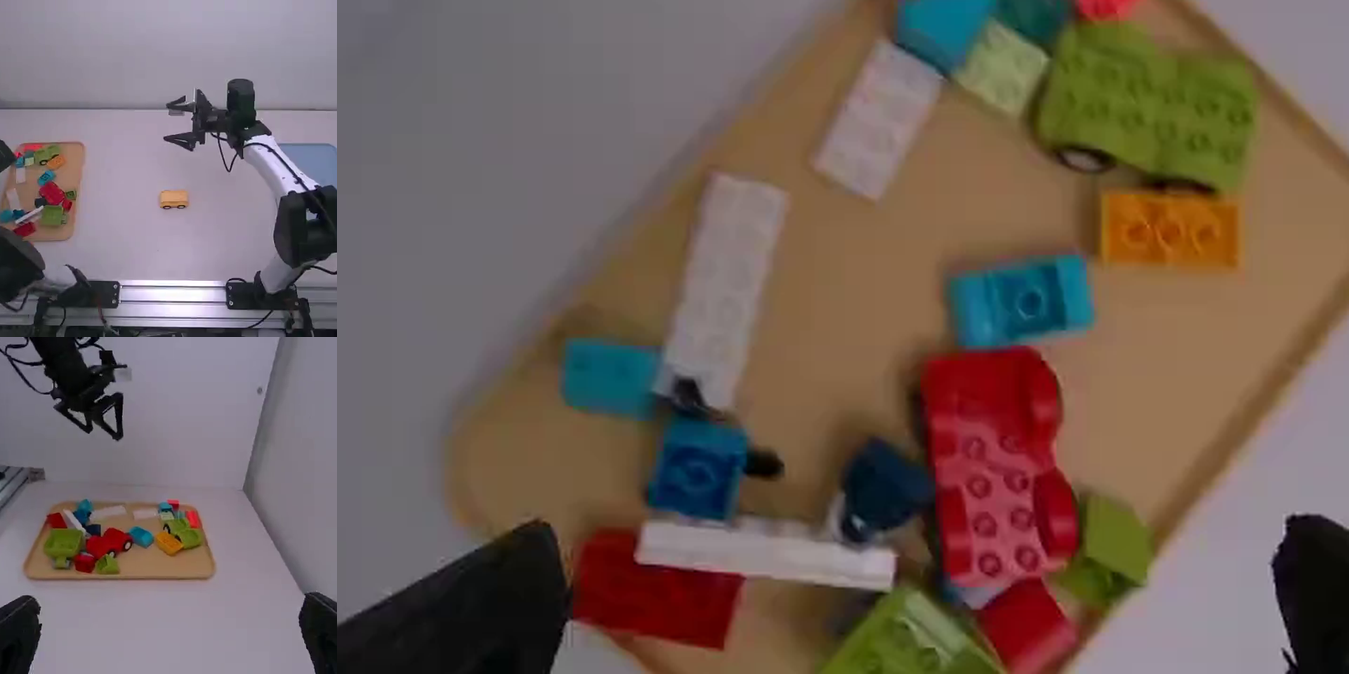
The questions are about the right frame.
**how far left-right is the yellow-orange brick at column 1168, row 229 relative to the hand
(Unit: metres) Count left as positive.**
-0.108

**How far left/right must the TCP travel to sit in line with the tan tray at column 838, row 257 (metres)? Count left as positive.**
0.037

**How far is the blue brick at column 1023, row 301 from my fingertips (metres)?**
0.228

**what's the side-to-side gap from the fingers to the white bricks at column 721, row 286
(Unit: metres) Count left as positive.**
0.086

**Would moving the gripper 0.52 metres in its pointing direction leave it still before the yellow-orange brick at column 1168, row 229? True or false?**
False

